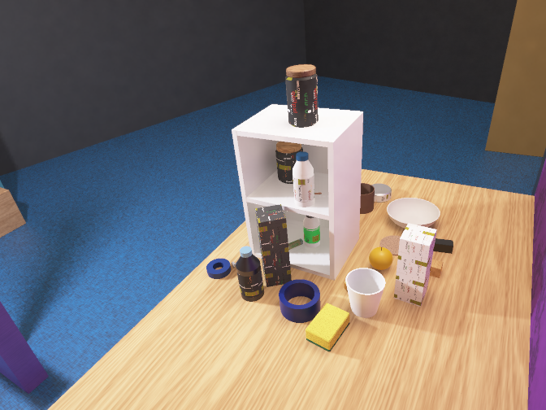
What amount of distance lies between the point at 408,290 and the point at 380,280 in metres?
0.078

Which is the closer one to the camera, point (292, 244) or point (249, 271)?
point (249, 271)

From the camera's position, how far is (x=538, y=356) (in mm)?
730

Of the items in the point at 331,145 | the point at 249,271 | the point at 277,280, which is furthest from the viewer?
the point at 277,280

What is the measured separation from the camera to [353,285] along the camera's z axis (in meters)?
0.958

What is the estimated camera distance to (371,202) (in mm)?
1297

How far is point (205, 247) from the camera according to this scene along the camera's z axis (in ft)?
7.589

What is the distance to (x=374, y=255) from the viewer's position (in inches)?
41.20

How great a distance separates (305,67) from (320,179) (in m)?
0.336

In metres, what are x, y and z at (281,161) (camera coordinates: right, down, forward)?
(0.024, -0.121, 1.070)

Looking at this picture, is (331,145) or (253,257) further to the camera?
(253,257)

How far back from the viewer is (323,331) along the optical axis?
86.5cm

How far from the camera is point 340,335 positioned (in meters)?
0.886

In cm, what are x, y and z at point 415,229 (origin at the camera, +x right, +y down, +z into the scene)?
(33.4, 5.8, 90.0)

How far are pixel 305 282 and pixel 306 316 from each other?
0.300 feet

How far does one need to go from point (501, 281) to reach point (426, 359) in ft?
1.111

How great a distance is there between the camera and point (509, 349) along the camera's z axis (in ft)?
2.714
